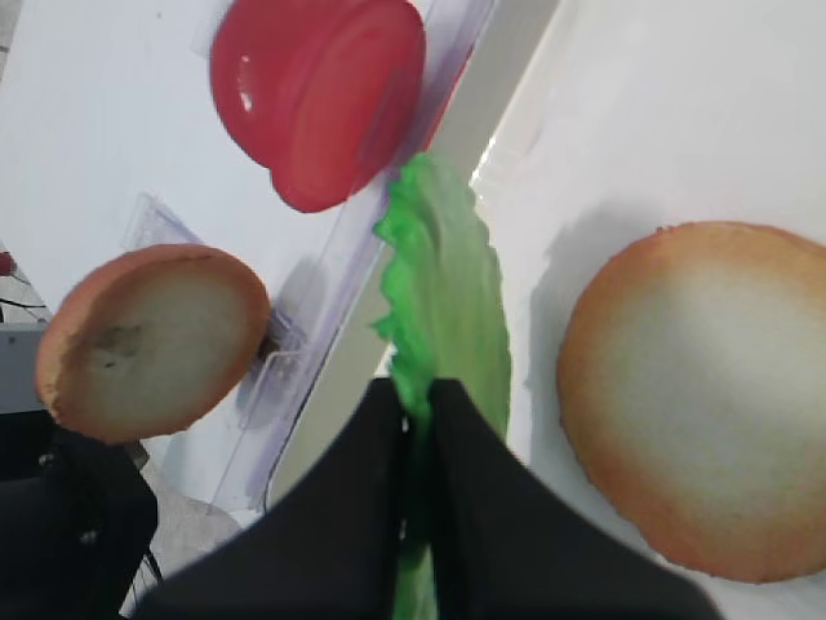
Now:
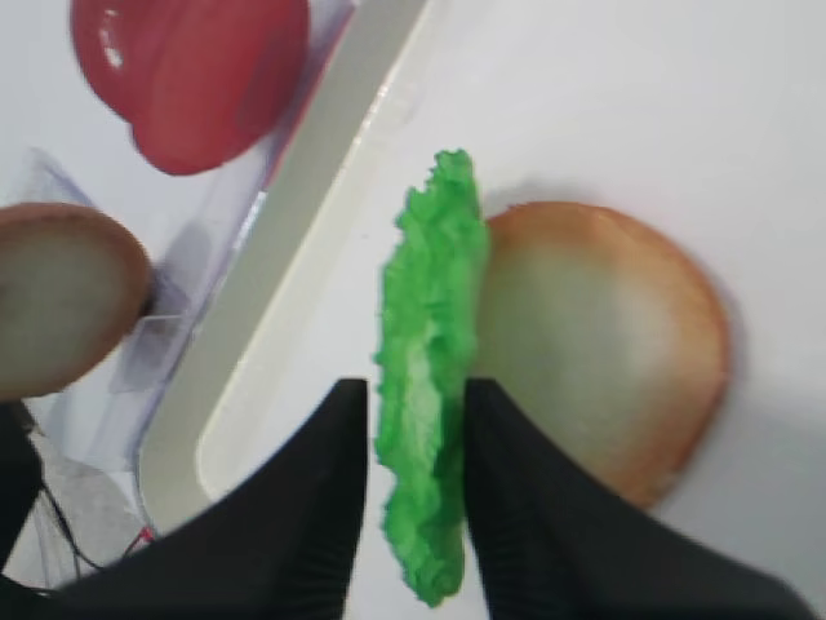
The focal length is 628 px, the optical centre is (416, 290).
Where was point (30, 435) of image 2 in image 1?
[143, 471]
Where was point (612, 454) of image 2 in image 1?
[797, 493]
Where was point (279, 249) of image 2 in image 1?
hidden
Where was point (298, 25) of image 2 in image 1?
[418, 61]
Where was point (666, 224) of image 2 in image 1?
out of view
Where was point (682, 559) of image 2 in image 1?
on the gripper
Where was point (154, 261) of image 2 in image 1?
[270, 299]
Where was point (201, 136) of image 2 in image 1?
[330, 175]
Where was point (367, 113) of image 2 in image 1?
[487, 145]
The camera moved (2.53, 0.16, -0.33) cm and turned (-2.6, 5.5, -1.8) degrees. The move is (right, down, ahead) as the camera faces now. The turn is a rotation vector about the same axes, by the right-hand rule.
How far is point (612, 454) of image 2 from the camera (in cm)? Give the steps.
Same point in image 1: (797, 493)
Lens distortion: small
Corrected for the turn = (797, 493) rotated by (2.6, -5.5, 1.8) degrees = (709, 463)
Disparity in x = 709 - 612 = 97 px
Pixels from centre = 709 - 416 = 293 px
Depth = (focal length · move right - pixels from centre · move ahead) / disparity = (628 · 2.53 - 293 · (-0.33)) / 97 = (1588.84 - (-96.69)) / 97 = 1685.53 / 97 = 17.4 cm
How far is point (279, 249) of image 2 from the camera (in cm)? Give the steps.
Same point in image 1: hidden, so can't triangulate
Estimated depth ≈ 25.5 cm
